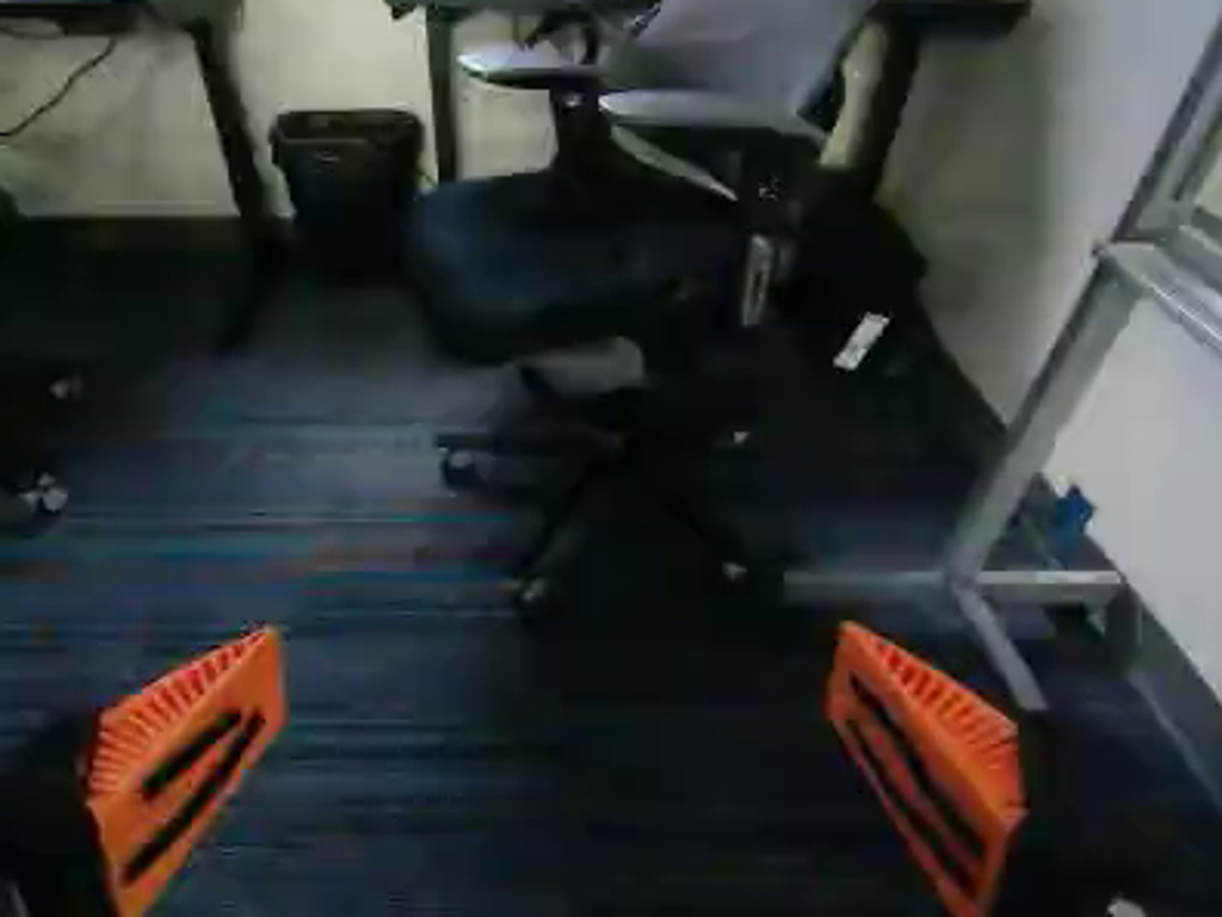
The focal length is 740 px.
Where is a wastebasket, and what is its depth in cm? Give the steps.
Location: (350, 162)
Edge pixels: (347, 112), (347, 279)
Size in pixels = 279 - 112 = 167 px
Actual size: about 43.4 cm
Distance = focal length * actual size / size in pixels = 740 * 43.4 / 167 = 192.3 cm
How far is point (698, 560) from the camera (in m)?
1.324
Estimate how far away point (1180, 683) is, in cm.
107.0
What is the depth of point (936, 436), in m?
1.610
